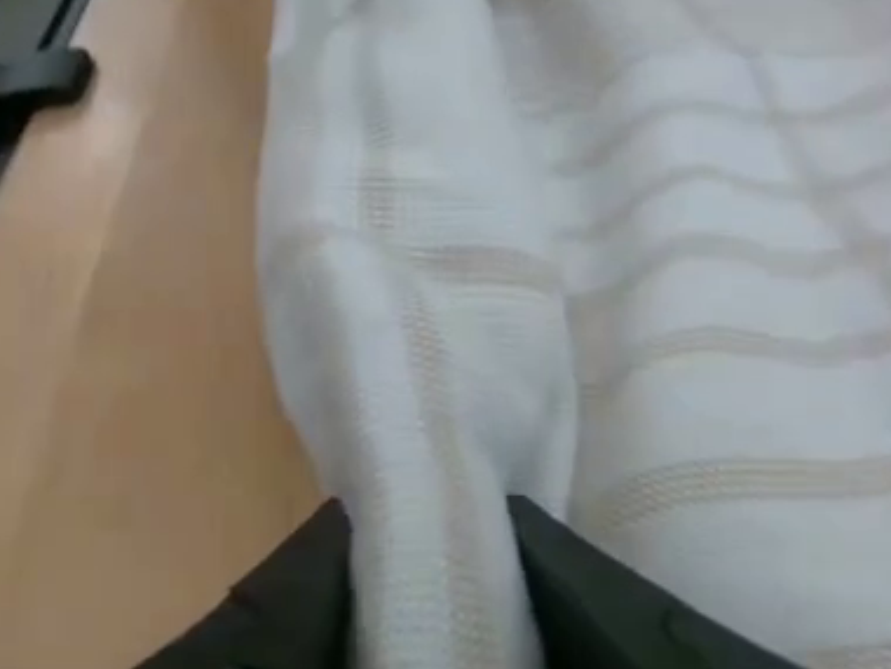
the cloth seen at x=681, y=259 lateral position vs fingertips (centimeters): 5.2 to the right
the cloth forward distance from tips along the gripper's axis (centimeters): 5.2
vertical error from the gripper's centerline to the cloth, wrist view (centimeters): 2.9 up
